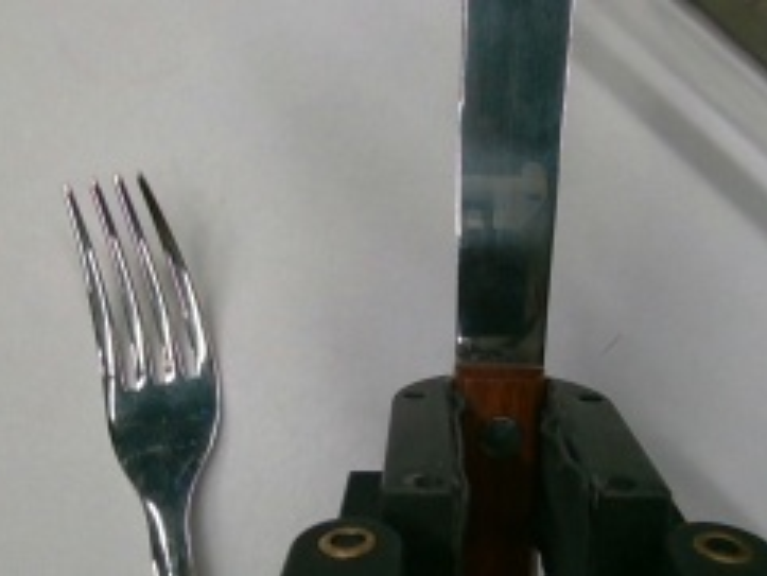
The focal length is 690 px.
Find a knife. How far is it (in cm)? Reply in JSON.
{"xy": [494, 112], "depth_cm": 8.5}
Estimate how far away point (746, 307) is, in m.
0.152
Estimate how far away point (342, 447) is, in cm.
14.3
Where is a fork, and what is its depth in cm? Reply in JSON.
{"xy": [160, 380], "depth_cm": 14.6}
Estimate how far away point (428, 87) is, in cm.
16.4
